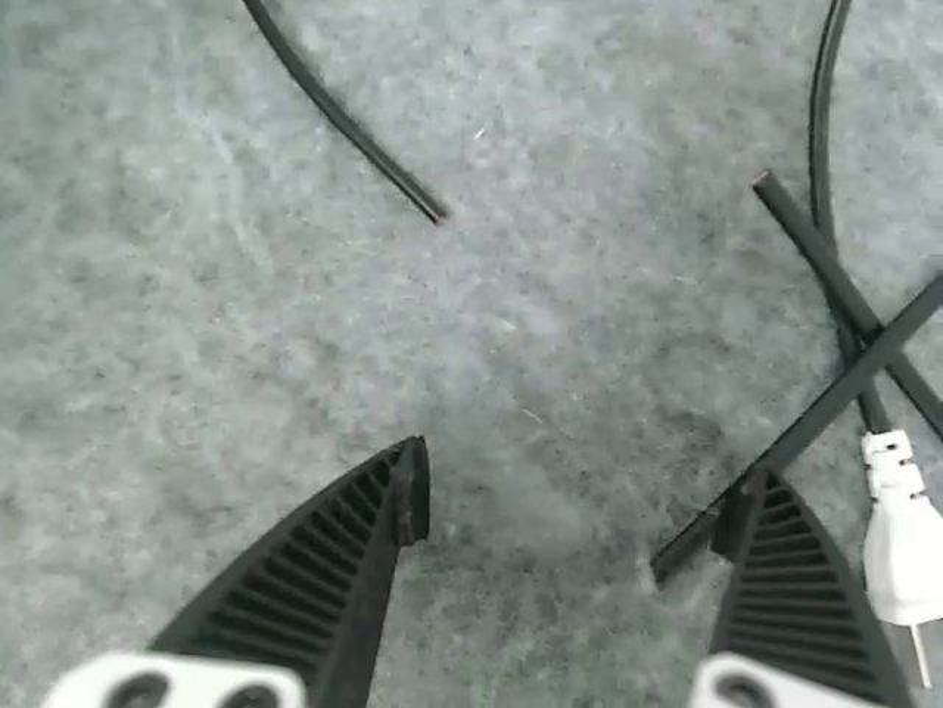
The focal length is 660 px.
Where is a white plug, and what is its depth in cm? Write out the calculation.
Pixel: (898, 524)
Endpoints: (901, 431), (904, 662)
Span in the image = sqrt((904 - 901)^2 + (662 - 431)^2) = 231 px
Real span: about 4.8 cm
Distance = focal length * real span / span in the image = 660 * 4.8 / 231 = 13.7 cm
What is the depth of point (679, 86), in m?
0.16
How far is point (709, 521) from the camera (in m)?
0.14
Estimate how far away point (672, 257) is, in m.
0.15
